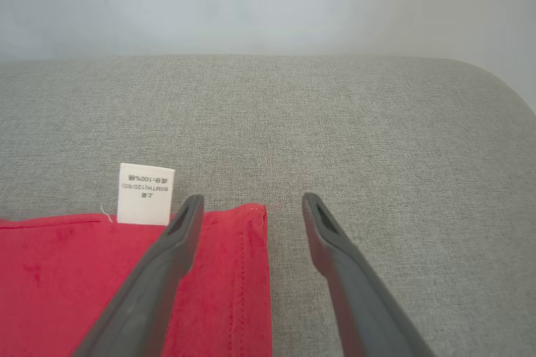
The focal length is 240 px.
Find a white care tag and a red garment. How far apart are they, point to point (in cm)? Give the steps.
White care tag: at (145, 181), depth: about 12.3 cm
Red garment: at (33, 273), depth: about 12.8 cm
Difference across the image: about 8.3 cm
Depth difference = 12.8 - 12.3 = 0.5 cm
Straight-line distance = sqrt(difference across the image^2 + depth difference^2) = sqrt(8.3^2 + 0.5^2) = 8.3 cm
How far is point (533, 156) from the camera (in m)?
0.189
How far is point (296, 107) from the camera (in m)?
0.199
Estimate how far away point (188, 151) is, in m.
0.171
